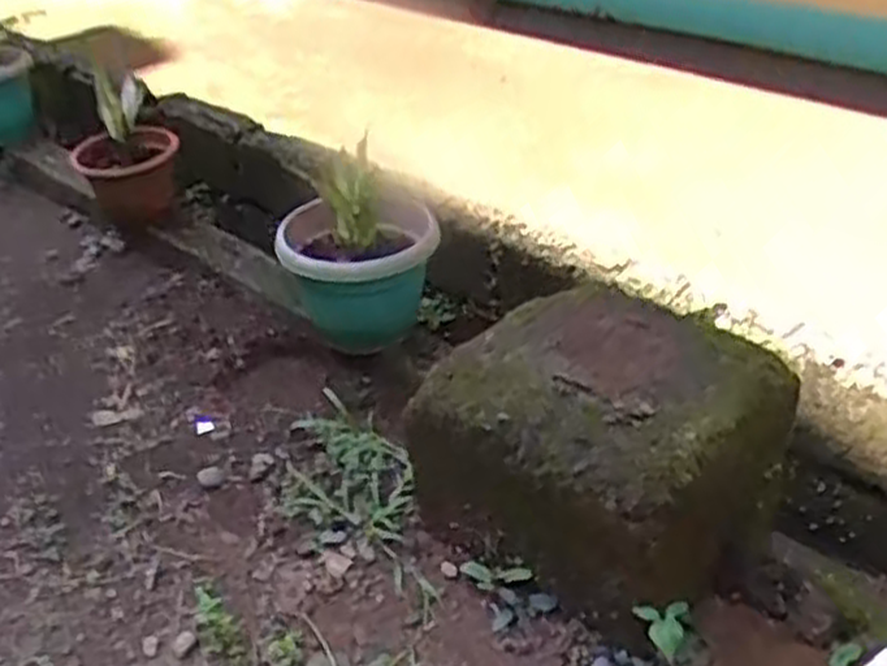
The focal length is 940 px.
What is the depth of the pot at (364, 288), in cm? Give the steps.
Opposite edges: (274, 240), (440, 240)
Actual size ~ 25.4 cm
Size in the image = 440 - 274 = 166 px
Depth = focal length * actual size / size in the image = 940 * 25.4 / 166 = 143.8 cm
